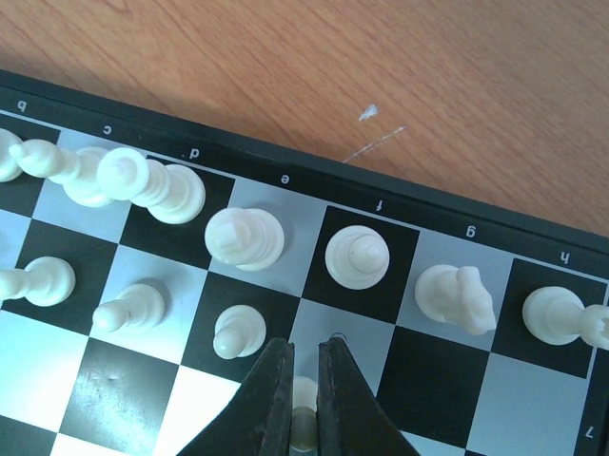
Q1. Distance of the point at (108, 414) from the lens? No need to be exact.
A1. ~12 centimetres

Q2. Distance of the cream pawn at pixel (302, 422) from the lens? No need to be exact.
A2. ~8 centimetres

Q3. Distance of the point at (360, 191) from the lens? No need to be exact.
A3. ~12 centimetres

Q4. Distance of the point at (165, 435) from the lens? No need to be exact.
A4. ~12 centimetres

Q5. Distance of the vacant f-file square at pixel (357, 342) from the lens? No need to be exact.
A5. ~12 centimetres

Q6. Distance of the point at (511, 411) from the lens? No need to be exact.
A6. ~12 centimetres

